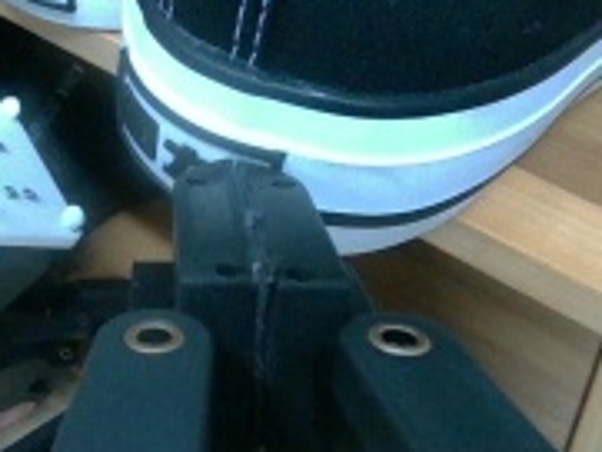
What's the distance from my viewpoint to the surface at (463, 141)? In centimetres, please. 12.9 cm, roughly.
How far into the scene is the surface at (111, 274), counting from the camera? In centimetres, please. The surface at (111, 274) sits about 32.9 cm away.
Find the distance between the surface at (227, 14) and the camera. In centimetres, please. Roughly 12.1 cm.
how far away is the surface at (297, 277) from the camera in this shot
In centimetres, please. It's about 8.3 cm away.
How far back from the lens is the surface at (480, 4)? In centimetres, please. 12.0 cm or so.
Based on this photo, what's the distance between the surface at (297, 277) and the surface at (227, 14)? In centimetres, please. Roughly 5.8 cm.
